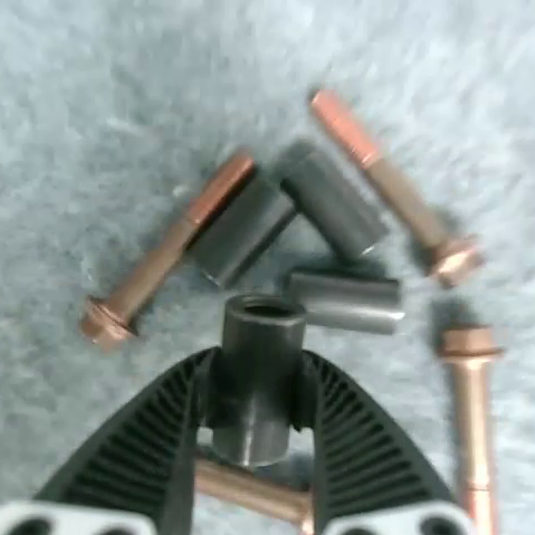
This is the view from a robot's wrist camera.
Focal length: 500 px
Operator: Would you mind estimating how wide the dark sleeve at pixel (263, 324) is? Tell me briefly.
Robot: 0.020 m
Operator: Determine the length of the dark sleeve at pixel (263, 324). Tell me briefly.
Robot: Around 0.040 m long.
